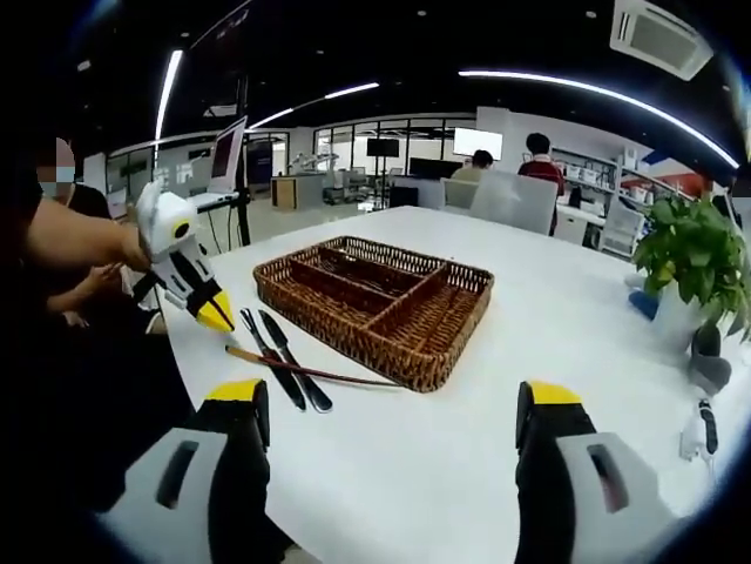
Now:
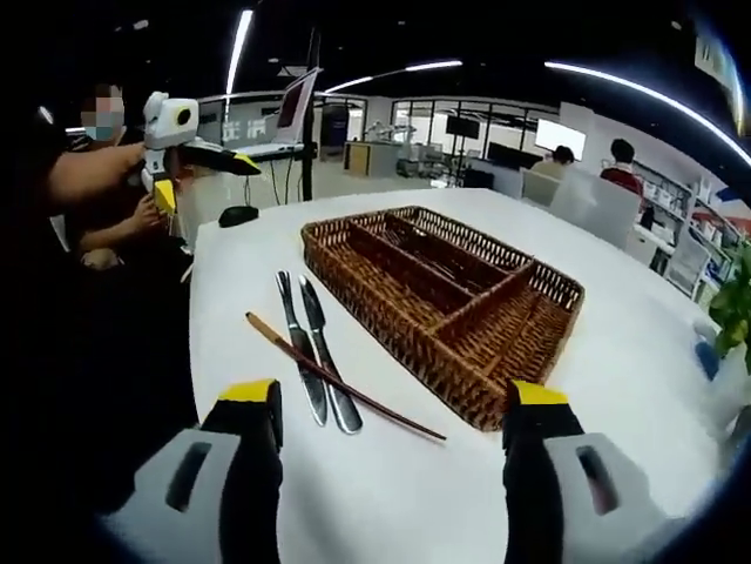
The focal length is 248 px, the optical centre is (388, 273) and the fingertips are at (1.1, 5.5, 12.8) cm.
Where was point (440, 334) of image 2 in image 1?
[374, 329]
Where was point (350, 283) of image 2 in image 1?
[300, 307]
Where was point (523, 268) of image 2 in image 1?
[438, 270]
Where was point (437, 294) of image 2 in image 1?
[369, 304]
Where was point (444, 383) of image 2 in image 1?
[384, 363]
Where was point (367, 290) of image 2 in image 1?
[314, 308]
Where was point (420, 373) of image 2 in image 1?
[365, 360]
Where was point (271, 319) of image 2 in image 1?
[246, 347]
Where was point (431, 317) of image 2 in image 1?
[366, 321]
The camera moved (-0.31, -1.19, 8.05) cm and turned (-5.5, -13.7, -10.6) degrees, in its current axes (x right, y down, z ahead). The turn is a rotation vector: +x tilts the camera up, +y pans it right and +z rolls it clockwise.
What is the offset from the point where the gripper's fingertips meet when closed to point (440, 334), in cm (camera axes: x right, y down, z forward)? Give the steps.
Same point in image 1: (374, 329)
Lens distortion: small
Without the rotation = (374, 329) rotated by (5.5, 13.7, 10.6) degrees = (425, 307)
Disparity in y = 307 - 334 = -27 px
Pixels from centre = 307 - 273 = 34 px
Depth = (focal length × move down - pixels from centre × move ahead) / disparity = (248 × (-1.19) - 34 × 8.05) / (-27) = (-295.12 - 273.7) / (-27) = -568.82 / (-27) = 21.1 cm
Right of the camera ≈ 4.6 cm
Down from the camera ≈ 5.3 cm
Offset = (right, down, depth) - fingertips = (4.6, 5.3, 21.1) - (1.1, 5.5, 12.8) = (3.5, -0.2, 8.3) cm
Between the fingers? no
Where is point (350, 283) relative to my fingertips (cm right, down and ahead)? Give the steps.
Same point in image 1: (300, 307)
Lens distortion: too large to triangulate
Estimated depth ≈ 25.5 cm
Right of the camera = (x - centre x) × depth / focal length = (350 - 388) × 25.5 / 248 = -3.9 cm
Down from the camera = (y - centre y) × depth / focal length = (283 - 273) × 25.5 / 248 = 1.0 cm
Offset = (right, down, depth) - fingertips = (-3.9, 1.0, 25.5) - (1.1, 5.5, 12.8) = (-5.0, -4.5, 12.7) cm
Between the fingers? no
